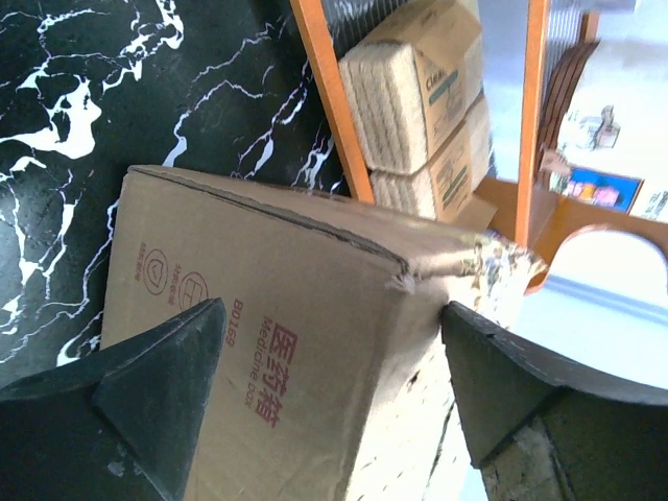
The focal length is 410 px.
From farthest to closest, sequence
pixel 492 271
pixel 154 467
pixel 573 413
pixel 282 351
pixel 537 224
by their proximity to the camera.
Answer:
pixel 537 224
pixel 492 271
pixel 282 351
pixel 154 467
pixel 573 413

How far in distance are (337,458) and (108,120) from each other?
0.200 m

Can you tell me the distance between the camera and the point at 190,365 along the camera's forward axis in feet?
0.378

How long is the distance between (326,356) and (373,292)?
0.028 m

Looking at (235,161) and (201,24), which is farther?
(235,161)

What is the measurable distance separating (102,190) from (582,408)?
0.236m

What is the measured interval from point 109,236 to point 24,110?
0.074 meters

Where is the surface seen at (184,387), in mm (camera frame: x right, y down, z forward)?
(-42, 37, 111)

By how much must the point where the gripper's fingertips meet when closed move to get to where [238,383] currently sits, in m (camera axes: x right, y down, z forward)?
(-0.036, 0.032, 0.011)

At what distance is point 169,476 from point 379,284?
0.247 feet

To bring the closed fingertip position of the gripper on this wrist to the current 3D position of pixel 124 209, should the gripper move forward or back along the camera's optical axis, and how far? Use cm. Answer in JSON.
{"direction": "forward", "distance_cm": 7.0}

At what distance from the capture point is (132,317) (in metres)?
0.216

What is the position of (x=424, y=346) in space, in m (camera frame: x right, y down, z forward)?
(0.031, 0.032, 0.140)

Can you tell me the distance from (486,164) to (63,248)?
1.388 ft

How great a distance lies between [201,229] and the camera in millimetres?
178

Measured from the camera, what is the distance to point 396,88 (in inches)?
11.41

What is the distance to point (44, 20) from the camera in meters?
0.181

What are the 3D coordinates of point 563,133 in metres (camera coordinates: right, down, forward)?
(0.162, -0.086, 0.286)

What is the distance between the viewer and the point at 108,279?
0.236 m

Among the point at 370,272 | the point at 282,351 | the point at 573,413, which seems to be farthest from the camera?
the point at 282,351

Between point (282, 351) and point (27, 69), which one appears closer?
point (282, 351)

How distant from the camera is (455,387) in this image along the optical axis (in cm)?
13.1

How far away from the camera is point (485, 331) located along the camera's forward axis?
109 mm

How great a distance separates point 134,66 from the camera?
21.5 centimetres

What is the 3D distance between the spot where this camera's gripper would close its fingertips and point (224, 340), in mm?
49

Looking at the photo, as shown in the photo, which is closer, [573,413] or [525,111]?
[573,413]

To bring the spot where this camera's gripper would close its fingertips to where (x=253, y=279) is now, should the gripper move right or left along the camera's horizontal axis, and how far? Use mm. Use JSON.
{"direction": "left", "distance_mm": 30}
